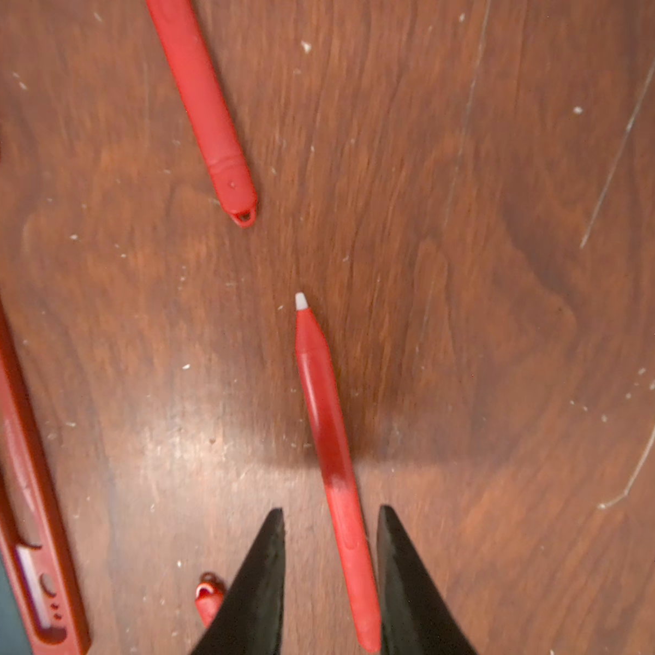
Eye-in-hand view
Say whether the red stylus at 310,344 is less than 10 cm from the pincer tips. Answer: Yep.
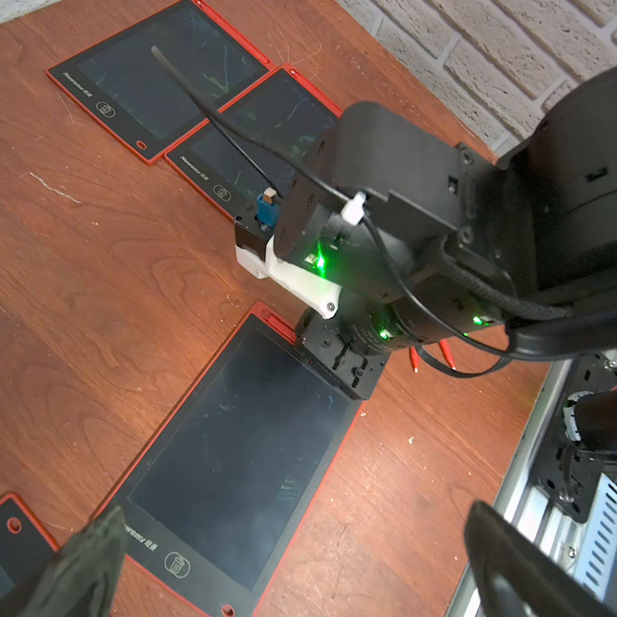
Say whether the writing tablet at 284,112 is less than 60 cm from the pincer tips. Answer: Yep.
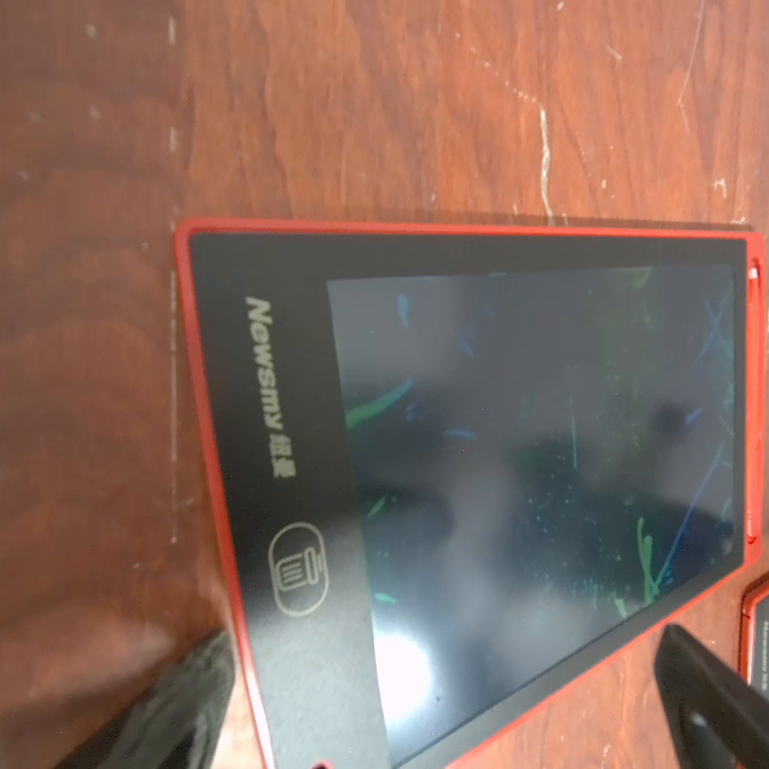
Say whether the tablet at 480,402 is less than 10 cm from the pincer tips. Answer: Yep.
